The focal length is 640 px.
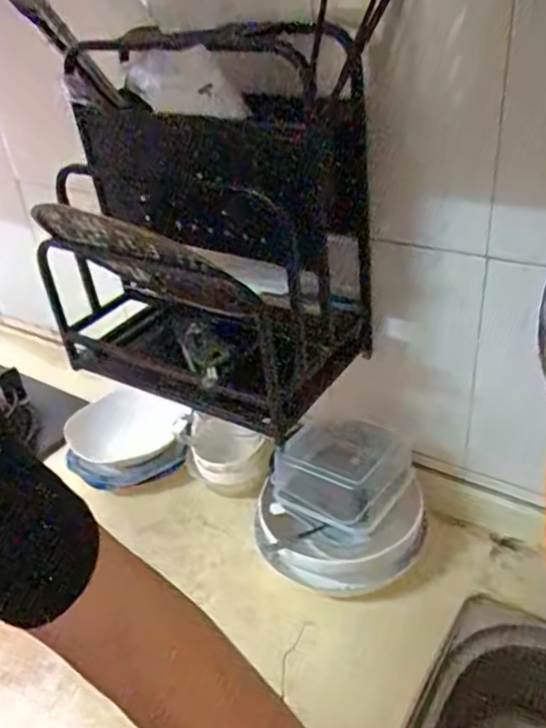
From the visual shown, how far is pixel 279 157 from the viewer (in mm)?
662

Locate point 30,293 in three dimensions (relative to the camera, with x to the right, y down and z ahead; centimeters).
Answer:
(-46.9, -13.7, 124.2)

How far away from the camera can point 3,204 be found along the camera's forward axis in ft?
3.815

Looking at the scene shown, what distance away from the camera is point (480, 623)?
0.757m

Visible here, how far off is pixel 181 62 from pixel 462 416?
20.89 inches

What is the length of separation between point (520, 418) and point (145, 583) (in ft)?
1.811

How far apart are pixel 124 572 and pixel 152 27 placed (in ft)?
1.880

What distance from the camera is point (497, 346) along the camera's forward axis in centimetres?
74.4

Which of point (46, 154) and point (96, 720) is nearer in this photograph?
point (96, 720)

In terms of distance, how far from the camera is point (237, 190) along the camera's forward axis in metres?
0.705

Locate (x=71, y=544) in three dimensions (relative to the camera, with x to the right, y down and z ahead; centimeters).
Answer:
(-11.0, 9.9, 34.9)

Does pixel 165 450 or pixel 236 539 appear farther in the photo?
pixel 165 450

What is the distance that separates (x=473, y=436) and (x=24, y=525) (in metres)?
0.621

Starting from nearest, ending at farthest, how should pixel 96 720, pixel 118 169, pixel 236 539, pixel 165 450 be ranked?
pixel 96 720, pixel 118 169, pixel 236 539, pixel 165 450

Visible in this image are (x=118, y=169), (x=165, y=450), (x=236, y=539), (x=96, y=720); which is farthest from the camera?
(x=165, y=450)

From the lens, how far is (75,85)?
29.18 inches

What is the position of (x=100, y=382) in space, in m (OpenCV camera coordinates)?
(-0.336, 0.037, 1.245)

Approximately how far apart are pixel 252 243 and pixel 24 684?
56.0 cm

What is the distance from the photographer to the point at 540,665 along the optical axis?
0.737 metres

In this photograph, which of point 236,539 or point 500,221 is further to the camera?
point 236,539

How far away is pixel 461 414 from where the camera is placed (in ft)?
2.695

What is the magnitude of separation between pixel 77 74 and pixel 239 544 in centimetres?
61.5

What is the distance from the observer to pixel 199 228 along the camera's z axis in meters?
0.772
